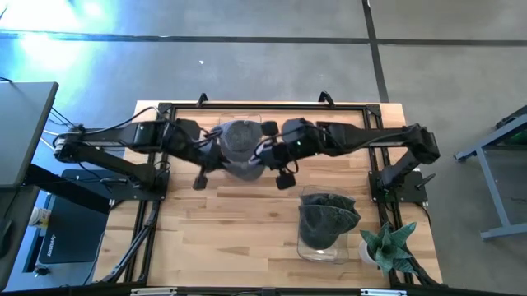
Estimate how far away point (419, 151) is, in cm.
64.9
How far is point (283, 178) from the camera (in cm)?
68.6
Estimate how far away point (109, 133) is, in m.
0.65
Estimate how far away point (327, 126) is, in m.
0.66
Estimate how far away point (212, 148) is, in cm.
65.4
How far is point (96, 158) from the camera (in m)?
0.77
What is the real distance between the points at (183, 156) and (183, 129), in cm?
10.2
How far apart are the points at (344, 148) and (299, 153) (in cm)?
11.1
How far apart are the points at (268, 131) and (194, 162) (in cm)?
21.1
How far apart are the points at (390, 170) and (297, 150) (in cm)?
42.3
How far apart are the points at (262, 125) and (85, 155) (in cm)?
50.4
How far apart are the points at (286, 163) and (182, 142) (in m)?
0.25
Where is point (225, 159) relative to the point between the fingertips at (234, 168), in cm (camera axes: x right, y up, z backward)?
-2.3, 2.7, 2.2
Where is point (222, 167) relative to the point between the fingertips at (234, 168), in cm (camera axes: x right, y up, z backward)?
-2.9, 0.7, 3.2
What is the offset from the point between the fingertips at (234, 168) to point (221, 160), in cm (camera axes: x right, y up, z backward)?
-3.2, 2.5, 2.6
